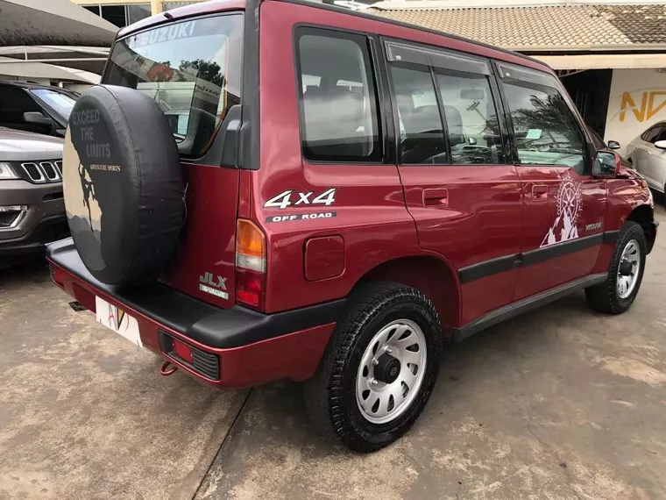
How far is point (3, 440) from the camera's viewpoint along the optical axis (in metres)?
2.43

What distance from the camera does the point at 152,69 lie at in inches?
95.9

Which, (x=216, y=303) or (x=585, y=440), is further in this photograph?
(x=585, y=440)

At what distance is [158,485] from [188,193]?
1.22m

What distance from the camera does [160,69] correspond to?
2371mm

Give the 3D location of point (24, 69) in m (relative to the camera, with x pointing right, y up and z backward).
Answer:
(-4.36, 2.55, -7.34)

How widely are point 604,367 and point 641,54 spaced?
10067 millimetres

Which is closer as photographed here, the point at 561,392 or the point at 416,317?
the point at 416,317

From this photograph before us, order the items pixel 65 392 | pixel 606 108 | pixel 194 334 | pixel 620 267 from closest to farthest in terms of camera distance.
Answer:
pixel 194 334, pixel 65 392, pixel 620 267, pixel 606 108

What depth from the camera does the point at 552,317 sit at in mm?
4168

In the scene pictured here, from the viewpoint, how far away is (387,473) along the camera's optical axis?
227 centimetres

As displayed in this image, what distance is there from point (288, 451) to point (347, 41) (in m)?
1.84

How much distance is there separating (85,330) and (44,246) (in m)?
1.02

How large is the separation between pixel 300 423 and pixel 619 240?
9.14ft

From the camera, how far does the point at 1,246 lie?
4.00 m

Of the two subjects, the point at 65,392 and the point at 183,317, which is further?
the point at 65,392

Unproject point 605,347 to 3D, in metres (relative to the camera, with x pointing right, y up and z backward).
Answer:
(1.88, -0.68, -3.59)

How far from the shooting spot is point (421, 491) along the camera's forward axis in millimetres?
2156

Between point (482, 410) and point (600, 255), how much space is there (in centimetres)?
171

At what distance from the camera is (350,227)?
2039 millimetres

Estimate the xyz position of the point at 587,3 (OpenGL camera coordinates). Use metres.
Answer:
(7.06, 6.84, -14.38)

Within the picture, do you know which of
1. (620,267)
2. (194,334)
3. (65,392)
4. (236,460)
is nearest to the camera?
(194,334)

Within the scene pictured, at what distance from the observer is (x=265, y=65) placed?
6.17ft
